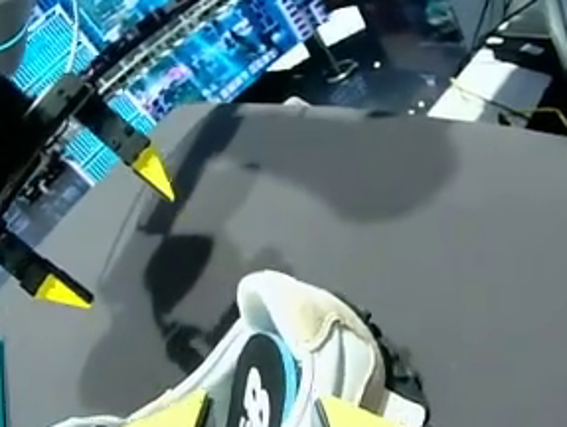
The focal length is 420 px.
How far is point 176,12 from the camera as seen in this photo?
2.461 metres

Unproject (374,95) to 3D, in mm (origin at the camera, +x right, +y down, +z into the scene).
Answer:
(485, -636, 2156)

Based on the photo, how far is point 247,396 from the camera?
196 millimetres

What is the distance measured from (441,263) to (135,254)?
15.87 inches

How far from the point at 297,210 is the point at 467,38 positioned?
973 millimetres

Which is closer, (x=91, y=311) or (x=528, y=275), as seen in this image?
(x=528, y=275)

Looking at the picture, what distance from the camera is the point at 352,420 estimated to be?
0.091 meters

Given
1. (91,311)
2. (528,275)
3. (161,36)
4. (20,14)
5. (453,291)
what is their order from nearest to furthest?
(528,275)
(453,291)
(20,14)
(91,311)
(161,36)

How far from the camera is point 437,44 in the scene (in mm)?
2221

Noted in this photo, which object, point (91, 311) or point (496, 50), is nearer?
point (91, 311)

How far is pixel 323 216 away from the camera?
38.4 centimetres

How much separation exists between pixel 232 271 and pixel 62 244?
527 millimetres

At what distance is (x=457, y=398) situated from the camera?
0.675 ft

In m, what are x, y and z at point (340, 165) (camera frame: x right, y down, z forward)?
(0.059, -0.050, 0.429)

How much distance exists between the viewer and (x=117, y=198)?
2.407ft

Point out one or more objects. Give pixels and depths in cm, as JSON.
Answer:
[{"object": "shoe", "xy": [281, 342], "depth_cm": 18.3}]

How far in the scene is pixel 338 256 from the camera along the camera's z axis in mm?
338

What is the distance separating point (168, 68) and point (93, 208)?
6.460 ft
